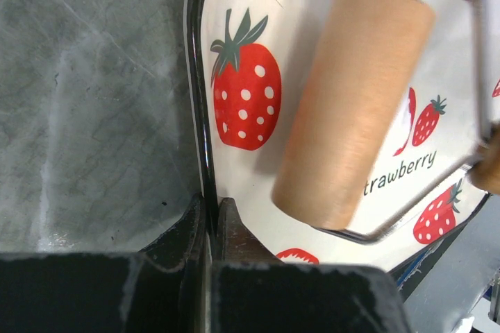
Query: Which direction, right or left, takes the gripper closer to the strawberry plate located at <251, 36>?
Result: right
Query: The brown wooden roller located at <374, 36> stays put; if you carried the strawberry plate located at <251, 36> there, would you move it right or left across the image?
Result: right
